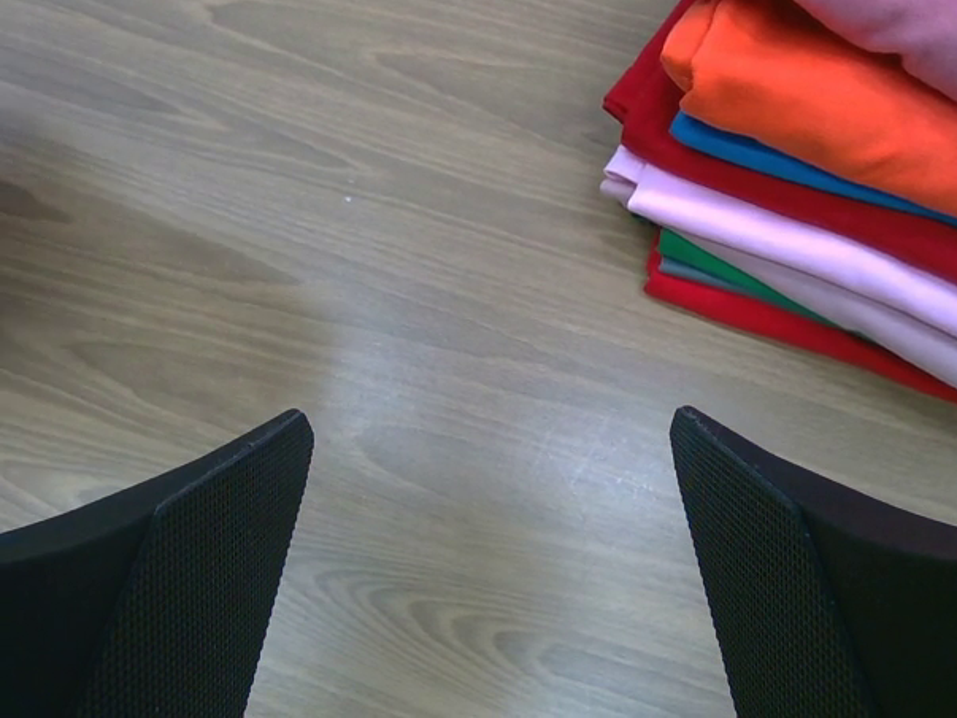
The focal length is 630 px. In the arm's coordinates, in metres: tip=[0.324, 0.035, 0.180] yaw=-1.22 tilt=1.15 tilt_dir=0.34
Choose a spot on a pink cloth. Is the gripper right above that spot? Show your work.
Pink cloth: pixel (868, 293)
Going straight down, the gripper lands at: (493, 472)
Error right in the image ~ 0.157 m
Error up in the image ~ 0.067 m
Image right, in the arm's axes = (cos(yaw), sin(yaw)) = (cos(-1.22), sin(-1.22)) = (0.344, -0.939)
Image up, in the arm's axes = (-sin(yaw), cos(yaw)) = (0.939, 0.344)
Move = error right * image right + error up * image up = 0.157 * (0.344, -0.939) + 0.067 * (0.939, 0.344) = (0.117, -0.124) m
Target = tip + move = (0.324, 0.035) + (0.117, -0.124) = (0.441, -0.089) m
Distance to move = sqrt(0.117**2 + (-0.124)**2) = 0.170 m
Lined up (within 0.02 m)? 0.170 >= 0.02, so no
